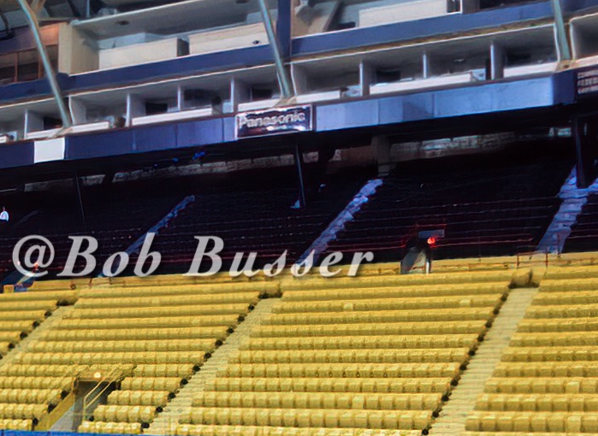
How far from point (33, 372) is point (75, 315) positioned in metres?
3.23

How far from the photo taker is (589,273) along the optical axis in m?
22.7

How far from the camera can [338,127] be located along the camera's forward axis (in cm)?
2600

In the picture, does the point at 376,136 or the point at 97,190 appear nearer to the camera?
the point at 376,136

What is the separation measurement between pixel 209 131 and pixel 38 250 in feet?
28.5

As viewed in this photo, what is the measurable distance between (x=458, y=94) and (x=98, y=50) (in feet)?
40.1

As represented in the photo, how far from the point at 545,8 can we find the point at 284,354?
10277 mm

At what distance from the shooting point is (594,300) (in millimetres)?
21401

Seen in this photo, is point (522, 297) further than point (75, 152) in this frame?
No

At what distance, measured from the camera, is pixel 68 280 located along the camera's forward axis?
30110 mm

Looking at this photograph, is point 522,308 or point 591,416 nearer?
point 591,416

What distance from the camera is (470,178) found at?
2930 cm

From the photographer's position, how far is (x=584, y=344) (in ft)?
64.8

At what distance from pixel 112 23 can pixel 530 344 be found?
1663cm

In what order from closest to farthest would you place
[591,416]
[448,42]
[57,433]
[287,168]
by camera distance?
[591,416] → [57,433] → [448,42] → [287,168]

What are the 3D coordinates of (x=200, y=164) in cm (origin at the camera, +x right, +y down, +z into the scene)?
(-327, -178, 3441)

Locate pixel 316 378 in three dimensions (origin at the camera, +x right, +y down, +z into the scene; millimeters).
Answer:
(355, 3246, 21058)

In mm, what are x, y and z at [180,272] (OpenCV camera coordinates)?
(-3301, 1519, 28844)

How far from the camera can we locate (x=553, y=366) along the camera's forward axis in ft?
62.6

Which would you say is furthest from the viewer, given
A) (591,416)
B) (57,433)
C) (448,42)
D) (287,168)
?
(287,168)

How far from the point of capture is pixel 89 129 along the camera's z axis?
2906 centimetres

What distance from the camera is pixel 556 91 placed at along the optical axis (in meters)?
23.8

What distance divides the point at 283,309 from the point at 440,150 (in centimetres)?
846
